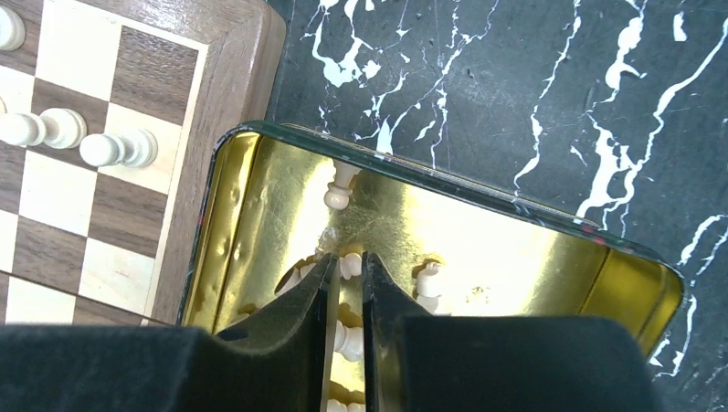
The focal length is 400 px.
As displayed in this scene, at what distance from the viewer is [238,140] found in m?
0.140

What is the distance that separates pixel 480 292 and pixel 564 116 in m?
0.089

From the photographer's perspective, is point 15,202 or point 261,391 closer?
point 261,391

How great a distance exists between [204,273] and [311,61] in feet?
0.330

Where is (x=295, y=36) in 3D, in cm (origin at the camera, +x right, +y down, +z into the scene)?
(-3.0, -7.3, 17.4)

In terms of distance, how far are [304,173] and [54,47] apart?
108 millimetres

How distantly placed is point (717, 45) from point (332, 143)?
168 mm

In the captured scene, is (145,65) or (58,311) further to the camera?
(58,311)

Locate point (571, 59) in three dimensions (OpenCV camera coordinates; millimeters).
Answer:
(89, -63, 169)

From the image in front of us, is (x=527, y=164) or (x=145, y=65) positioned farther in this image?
(x=527, y=164)

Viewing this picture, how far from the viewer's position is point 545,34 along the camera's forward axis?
0.167 metres

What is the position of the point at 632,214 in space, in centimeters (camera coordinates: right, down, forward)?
(12.5, 0.4, 18.1)

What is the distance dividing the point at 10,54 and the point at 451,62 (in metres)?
0.177

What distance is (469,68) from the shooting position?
0.172 m

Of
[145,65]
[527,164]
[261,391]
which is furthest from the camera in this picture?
[527,164]

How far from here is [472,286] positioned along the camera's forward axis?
0.188 m

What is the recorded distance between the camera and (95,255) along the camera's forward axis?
0.566 ft

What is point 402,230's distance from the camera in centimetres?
18.5

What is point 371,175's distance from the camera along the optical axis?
0.591ft

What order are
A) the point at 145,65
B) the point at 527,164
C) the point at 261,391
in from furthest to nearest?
the point at 527,164
the point at 145,65
the point at 261,391

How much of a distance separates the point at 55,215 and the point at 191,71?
0.287ft

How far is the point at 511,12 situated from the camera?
16.6 cm

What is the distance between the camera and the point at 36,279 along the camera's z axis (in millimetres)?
177
